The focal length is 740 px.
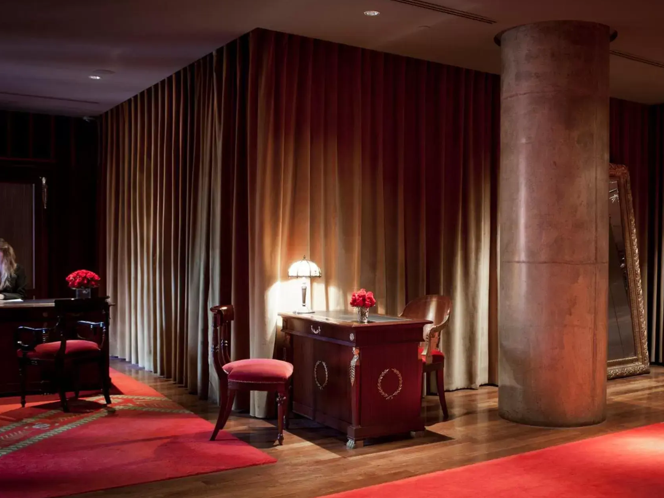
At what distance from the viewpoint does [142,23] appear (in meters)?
6.08

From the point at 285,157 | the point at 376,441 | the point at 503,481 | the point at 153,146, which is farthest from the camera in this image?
the point at 153,146

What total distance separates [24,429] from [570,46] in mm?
5257

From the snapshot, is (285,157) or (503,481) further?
(285,157)

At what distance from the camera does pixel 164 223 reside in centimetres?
813

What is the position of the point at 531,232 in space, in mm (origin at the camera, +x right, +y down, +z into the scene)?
(1616, -135, 6007)

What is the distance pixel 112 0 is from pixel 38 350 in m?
3.00

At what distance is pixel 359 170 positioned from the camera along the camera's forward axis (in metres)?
6.87

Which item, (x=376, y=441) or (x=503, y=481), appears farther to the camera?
(x=376, y=441)

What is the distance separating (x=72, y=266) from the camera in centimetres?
1040

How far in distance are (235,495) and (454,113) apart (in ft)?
15.6

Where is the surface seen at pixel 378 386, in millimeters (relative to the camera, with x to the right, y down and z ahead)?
(343, 1010, 5454)

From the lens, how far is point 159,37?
6491 millimetres

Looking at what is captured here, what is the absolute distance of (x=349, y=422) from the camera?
545 centimetres

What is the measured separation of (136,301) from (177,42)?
3535mm

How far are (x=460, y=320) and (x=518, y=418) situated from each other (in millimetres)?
1574

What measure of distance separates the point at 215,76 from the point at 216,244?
1.56 metres

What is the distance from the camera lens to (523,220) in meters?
6.06

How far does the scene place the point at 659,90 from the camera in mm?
8581

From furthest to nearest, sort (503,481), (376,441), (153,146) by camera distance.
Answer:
1. (153,146)
2. (376,441)
3. (503,481)

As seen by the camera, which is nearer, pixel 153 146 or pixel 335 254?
pixel 335 254

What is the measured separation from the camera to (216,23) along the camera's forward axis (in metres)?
6.08

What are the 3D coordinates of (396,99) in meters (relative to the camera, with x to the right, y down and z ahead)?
(0.63, -1.44, 7.19)
